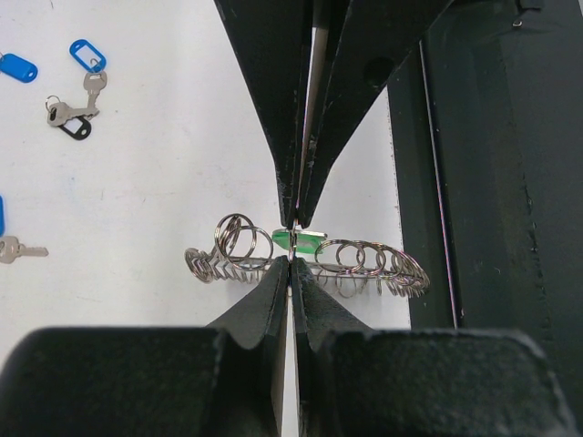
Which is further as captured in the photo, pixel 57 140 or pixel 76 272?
pixel 57 140

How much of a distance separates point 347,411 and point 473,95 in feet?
1.105

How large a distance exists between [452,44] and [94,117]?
344 mm

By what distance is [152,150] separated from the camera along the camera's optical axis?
1.094 ft

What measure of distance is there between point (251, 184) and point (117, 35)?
0.220 metres

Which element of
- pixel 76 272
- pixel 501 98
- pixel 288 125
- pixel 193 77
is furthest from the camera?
pixel 193 77

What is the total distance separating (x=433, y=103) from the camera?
0.310m

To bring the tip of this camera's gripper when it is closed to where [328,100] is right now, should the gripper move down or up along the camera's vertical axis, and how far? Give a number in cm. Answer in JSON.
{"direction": "up", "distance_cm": 5.2}

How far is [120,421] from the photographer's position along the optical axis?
0.095 feet

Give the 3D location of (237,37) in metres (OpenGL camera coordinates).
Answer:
(-0.013, 0.044, -0.084)

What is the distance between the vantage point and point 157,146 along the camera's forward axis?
1.096 ft

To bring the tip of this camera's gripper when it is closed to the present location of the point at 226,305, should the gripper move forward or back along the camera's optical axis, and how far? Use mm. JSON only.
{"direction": "forward", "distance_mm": 148}

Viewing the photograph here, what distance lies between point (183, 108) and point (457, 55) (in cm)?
25.4

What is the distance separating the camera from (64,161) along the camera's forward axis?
343 millimetres

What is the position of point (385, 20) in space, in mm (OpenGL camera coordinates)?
(20, 45, -78)

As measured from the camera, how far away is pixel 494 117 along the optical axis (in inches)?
11.69

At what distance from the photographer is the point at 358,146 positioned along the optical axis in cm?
31.0

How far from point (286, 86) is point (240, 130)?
0.240 meters

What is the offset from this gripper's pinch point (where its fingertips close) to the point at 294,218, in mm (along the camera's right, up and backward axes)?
(2, 19, 0)

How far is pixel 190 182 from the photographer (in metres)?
0.322

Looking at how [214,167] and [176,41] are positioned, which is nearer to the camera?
[214,167]

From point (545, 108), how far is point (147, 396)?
14.14 inches

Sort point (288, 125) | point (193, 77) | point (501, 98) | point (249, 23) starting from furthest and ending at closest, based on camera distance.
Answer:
point (193, 77), point (501, 98), point (288, 125), point (249, 23)

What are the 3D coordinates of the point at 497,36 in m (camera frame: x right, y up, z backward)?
(0.179, 0.164, -0.309)

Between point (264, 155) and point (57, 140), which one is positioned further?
point (57, 140)

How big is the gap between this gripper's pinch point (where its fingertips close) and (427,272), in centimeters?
17.6

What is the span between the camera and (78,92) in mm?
357
